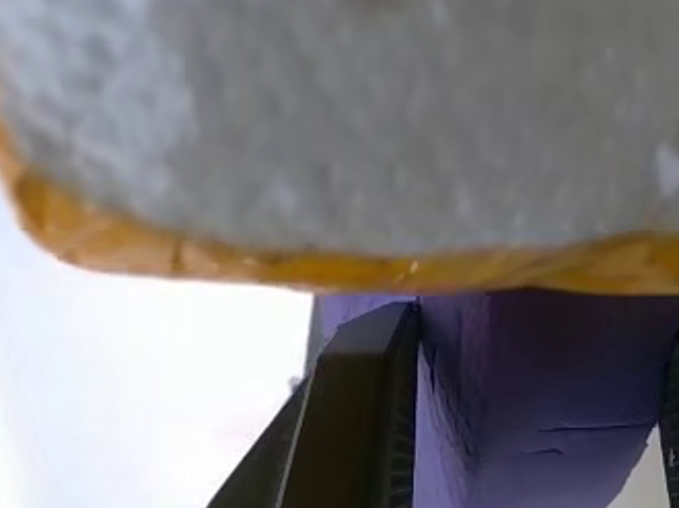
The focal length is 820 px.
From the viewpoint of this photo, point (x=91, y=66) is 5.8 cm away.
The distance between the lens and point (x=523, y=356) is 8.0 cm.
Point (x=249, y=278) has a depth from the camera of 6.4 cm.
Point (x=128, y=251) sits 6.4 cm from the camera.
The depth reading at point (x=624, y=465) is 9.4 cm.
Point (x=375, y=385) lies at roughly 7.8 cm from the camera.
